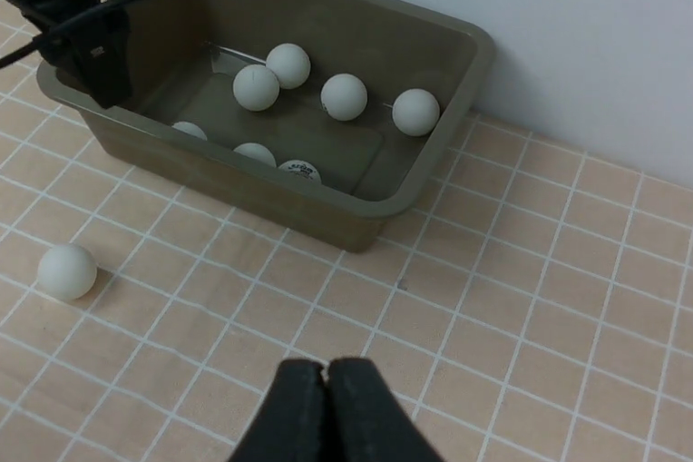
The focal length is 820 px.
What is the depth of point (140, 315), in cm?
59.3
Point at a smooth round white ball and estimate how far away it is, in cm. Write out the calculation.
Location: (68, 270)
Edge pixels: (41, 259), (92, 284)
Span in pixels = sqrt((92 - 41)**2 + (284 - 259)**2) = 57 px
Physical span ~ 4.0 cm
Depth = focal length * physical span / span in pixels = 820 * 4.0 / 57 = 57.5 cm
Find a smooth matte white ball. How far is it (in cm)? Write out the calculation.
Location: (414, 106)
Edge pixels: (405, 133), (426, 91)
Span in pixels = sqrt((426 - 405)**2 + (133 - 91)**2) = 47 px
Physical span ~ 3.9 cm
Depth = focal length * physical span / span in pixels = 820 * 3.9 / 47 = 68.0 cm
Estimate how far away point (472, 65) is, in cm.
64.0
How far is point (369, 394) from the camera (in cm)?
10.2
